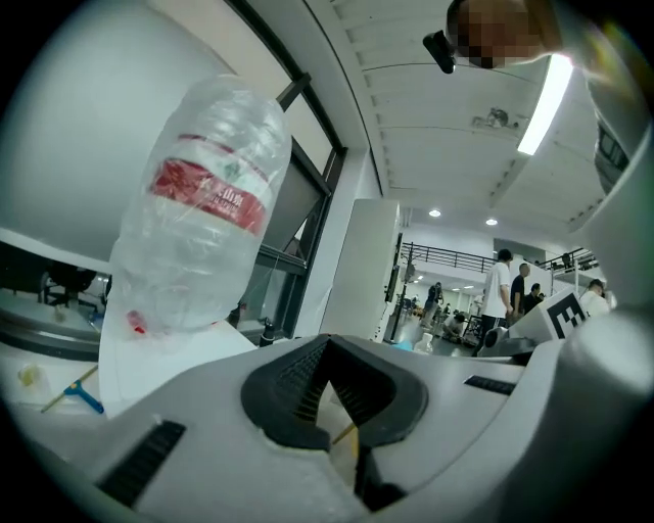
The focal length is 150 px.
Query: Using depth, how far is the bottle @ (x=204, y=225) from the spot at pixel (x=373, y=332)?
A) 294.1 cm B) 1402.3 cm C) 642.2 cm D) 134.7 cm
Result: D
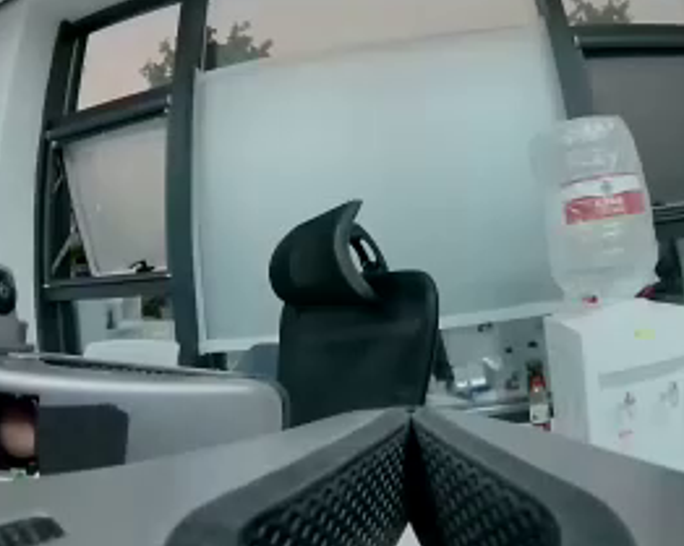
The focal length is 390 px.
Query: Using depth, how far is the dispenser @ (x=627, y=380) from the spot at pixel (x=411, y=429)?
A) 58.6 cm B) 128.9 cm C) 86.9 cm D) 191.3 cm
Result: C
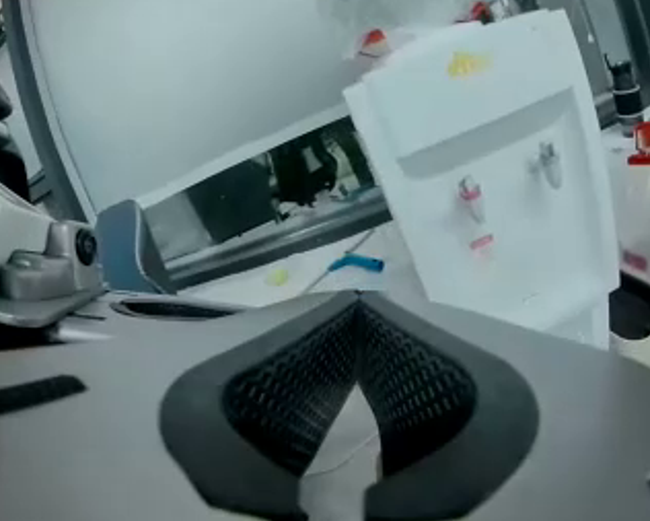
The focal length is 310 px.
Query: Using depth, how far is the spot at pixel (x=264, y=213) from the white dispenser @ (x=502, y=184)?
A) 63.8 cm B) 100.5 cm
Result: B
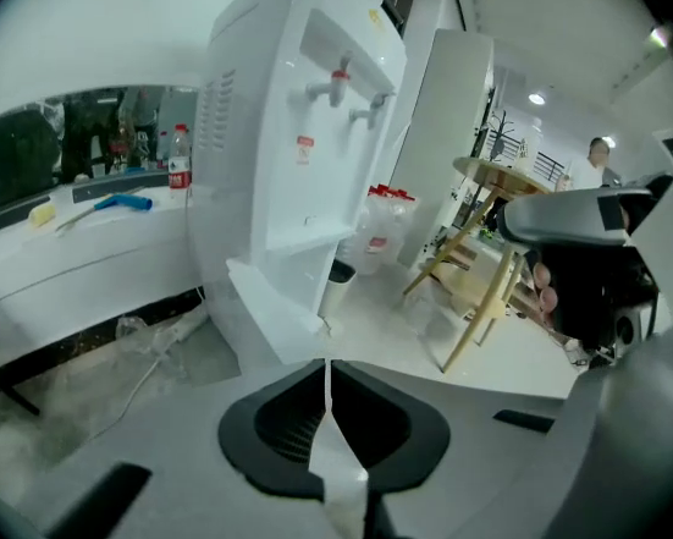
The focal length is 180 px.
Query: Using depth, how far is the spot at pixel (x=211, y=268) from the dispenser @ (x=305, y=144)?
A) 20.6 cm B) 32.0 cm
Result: B
